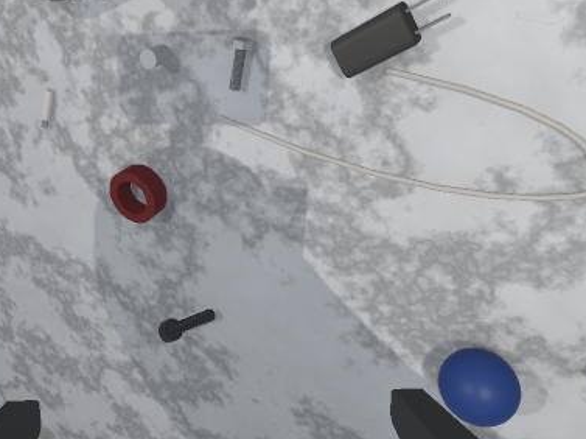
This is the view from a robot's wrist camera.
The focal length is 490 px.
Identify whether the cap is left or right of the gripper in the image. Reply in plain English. Easy: left.
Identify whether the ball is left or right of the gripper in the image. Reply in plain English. Easy: right.
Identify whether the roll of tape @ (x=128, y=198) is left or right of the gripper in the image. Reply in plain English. Easy: left.
